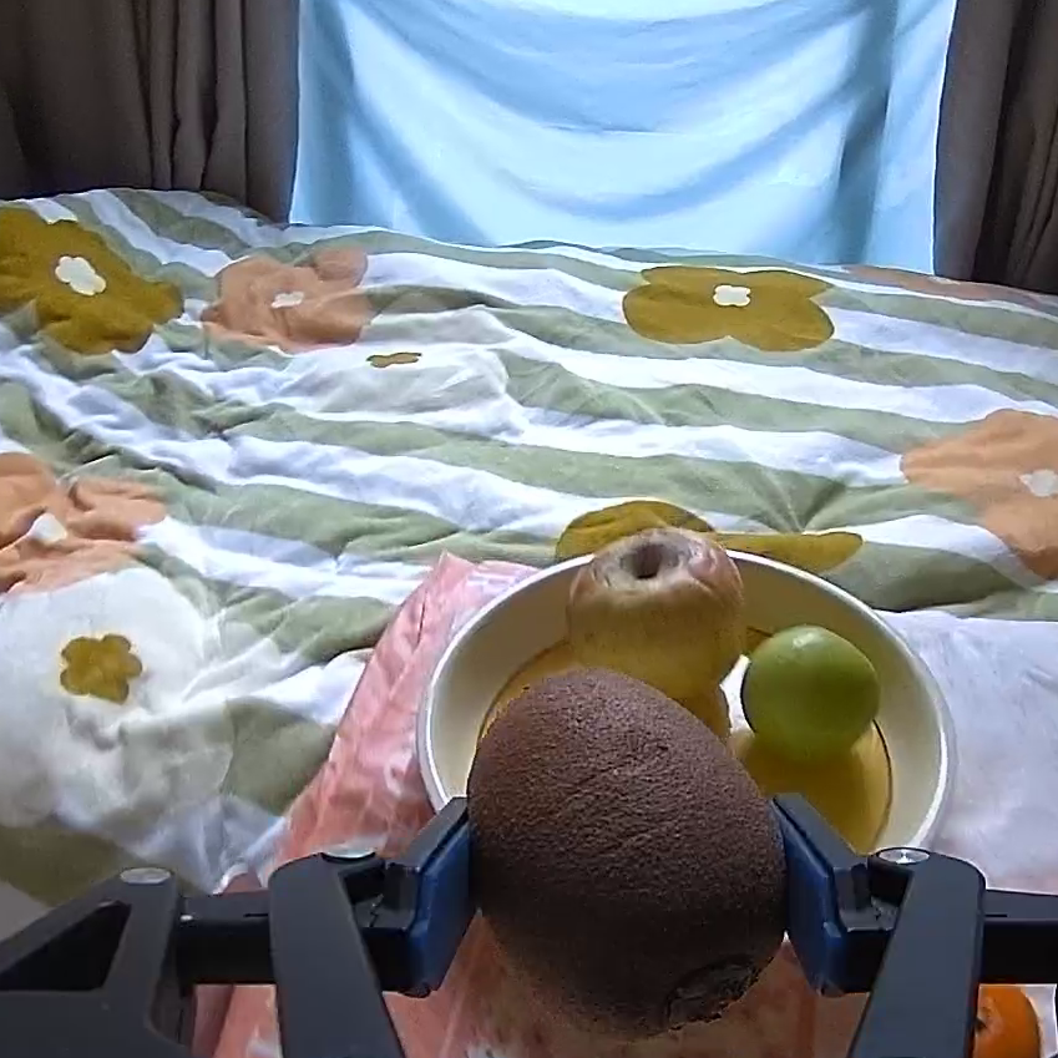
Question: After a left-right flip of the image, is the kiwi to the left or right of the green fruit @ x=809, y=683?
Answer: right

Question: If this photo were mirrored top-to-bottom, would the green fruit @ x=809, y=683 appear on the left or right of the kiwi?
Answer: right

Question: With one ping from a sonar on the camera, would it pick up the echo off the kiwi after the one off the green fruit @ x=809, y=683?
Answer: no

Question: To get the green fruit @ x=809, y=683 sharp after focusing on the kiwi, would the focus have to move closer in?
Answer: no

